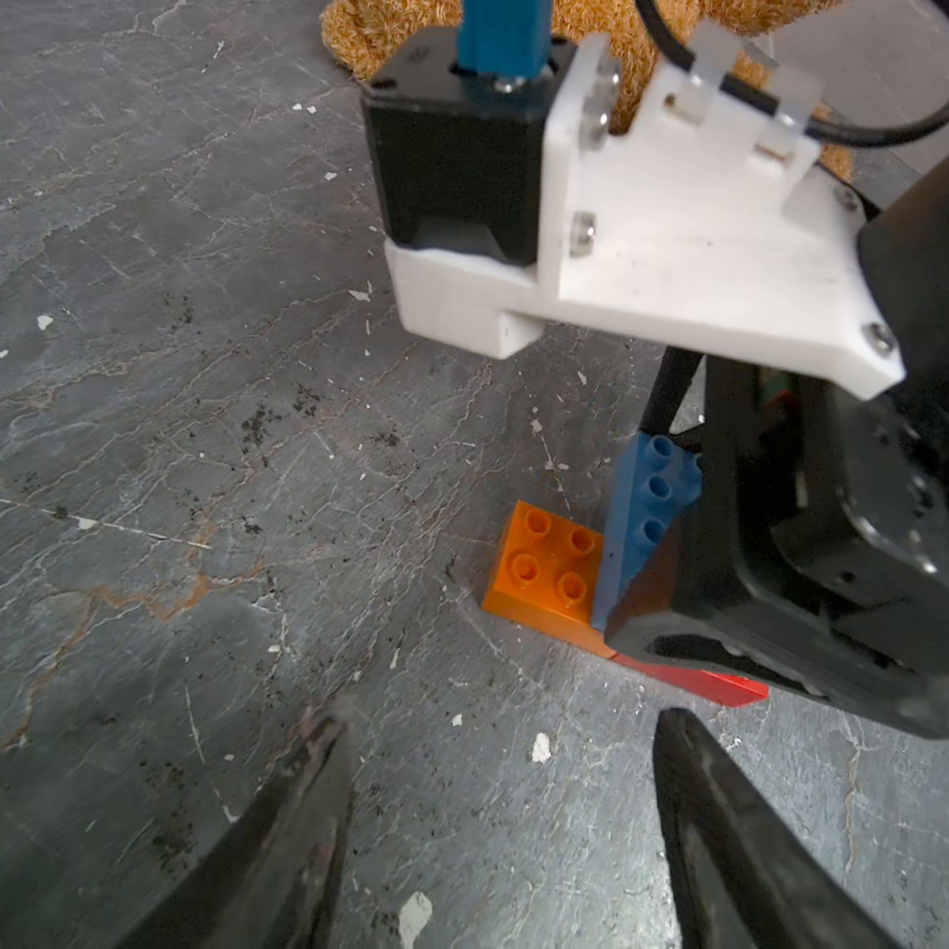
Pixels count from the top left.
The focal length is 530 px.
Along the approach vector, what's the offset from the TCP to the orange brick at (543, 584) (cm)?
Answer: About 7.2 centimetres
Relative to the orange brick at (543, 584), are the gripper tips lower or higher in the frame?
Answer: Lower
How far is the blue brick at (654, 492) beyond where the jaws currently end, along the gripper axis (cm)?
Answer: About 9.1 centimetres
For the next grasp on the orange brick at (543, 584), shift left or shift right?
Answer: Right
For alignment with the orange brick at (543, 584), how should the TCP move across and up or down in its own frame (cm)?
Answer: 1.1 centimetres right, 2.4 centimetres down
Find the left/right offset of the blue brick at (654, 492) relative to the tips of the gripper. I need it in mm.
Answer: 49 millimetres right
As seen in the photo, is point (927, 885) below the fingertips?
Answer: Yes
